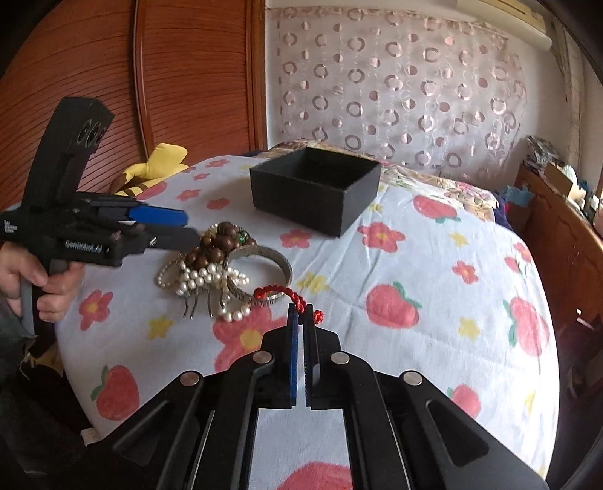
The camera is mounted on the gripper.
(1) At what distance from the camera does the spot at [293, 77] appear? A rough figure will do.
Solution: 1.74 m, roughly.
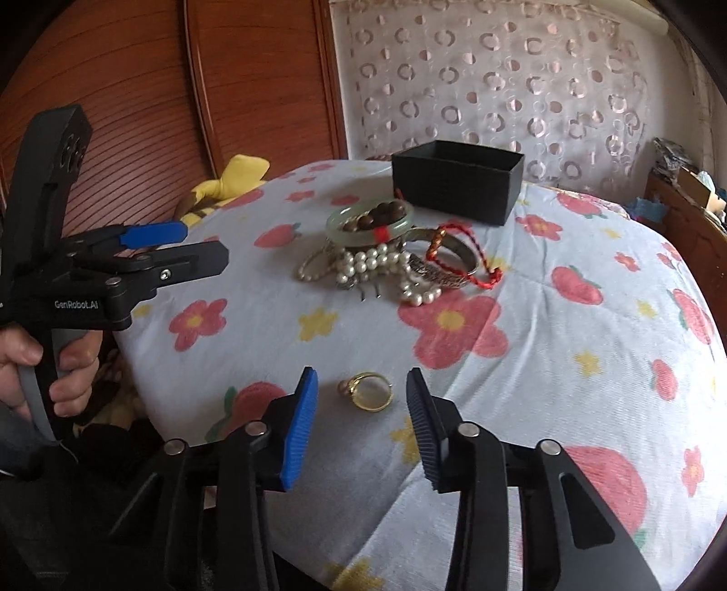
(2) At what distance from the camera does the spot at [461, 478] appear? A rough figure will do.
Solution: 0.06 m, roughly.
